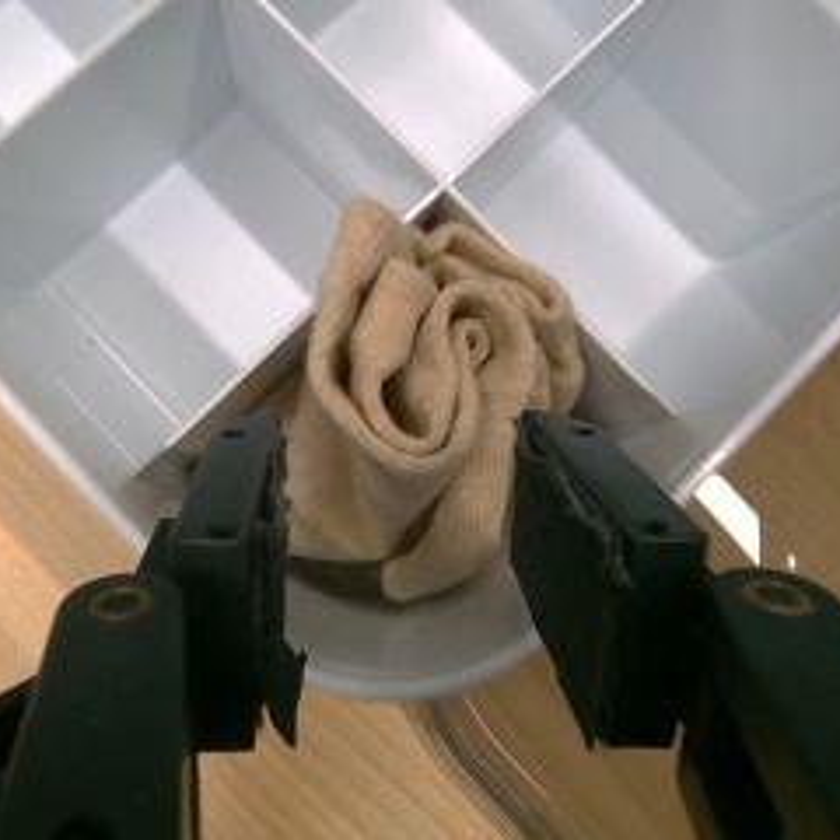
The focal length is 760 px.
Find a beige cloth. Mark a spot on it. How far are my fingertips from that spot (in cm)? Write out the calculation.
Where the fingertips would meet: at (395, 464), depth ≈ 11.2 cm
Beige cloth: at (446, 334), depth ≈ 12.3 cm
Ahead = object depth - fingertip depth = 12.3 - 11.2 = 1.1 cm
Right of the fingertips ≈ 0.9 cm
Down from the fingertips ≈ -2.0 cm
Straight-line distance = √(ahead² + right² + down²) = √(1.1² + 0.9² + (-2.0)²) = 2.5 cm
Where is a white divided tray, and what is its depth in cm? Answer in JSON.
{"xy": [85, 166], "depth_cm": 16.4}
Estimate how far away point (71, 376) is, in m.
0.186
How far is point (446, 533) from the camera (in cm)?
12.8
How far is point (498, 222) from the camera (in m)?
0.196
